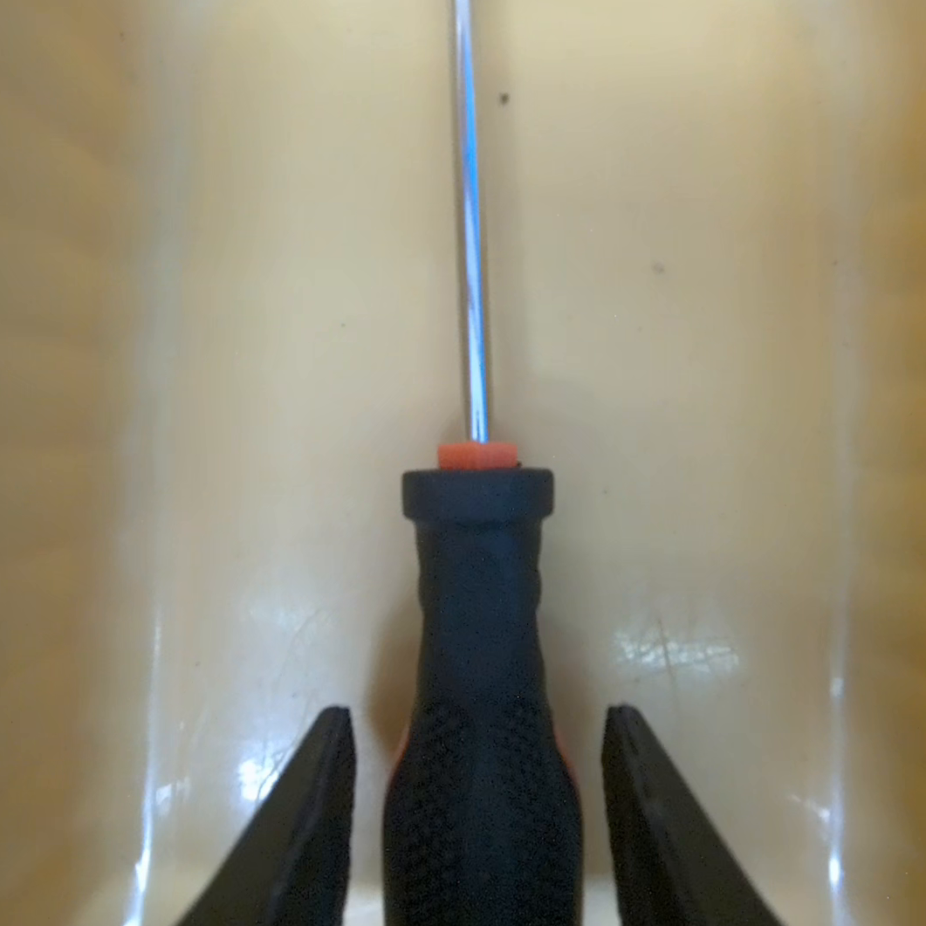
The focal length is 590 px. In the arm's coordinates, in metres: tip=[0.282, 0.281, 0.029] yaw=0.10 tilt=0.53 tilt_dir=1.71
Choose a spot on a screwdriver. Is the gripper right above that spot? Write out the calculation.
Screwdriver: at (484, 799)
Where the gripper would land: (488, 740)
Error right in the picture ≈ 0.000 m
Error up in the picture ≈ -0.003 m
Picture right, in the arm's axes = (cos(yaw), sin(yaw)) = (cos(0.10), sin(0.10)) = (0.995, 0.100)
Picture up, in the arm's axes = (-sin(yaw), cos(yaw)) = (-0.100, 0.995)
Move = error right × picture right + error up × picture up = 0.000 × (0.995, 0.100) + (-0.003) × (-0.100, 0.995) = (0.000, -0.003) m
Target = tip + move = (0.282, 0.281) + (0.000, -0.003) = (0.282, 0.278) m
Length of the move = √(0.000² + (-0.003)²) = 0.003 m
Lined up (within 0.02 m)? 0.003 < 0.02, so yes
